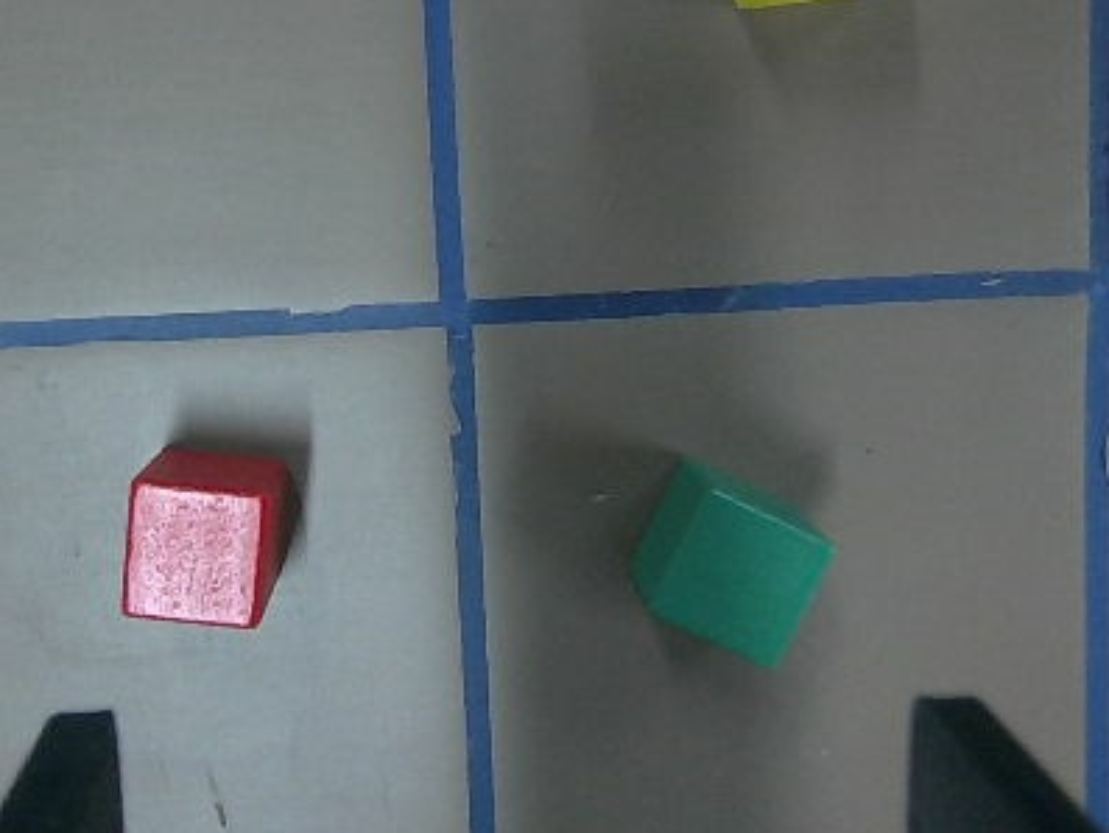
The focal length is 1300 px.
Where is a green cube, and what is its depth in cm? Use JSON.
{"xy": [727, 563], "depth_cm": 44.8}
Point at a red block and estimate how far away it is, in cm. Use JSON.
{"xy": [208, 512], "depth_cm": 44.9}
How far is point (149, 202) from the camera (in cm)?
49.0
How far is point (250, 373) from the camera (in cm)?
49.7
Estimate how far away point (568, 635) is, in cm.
50.4
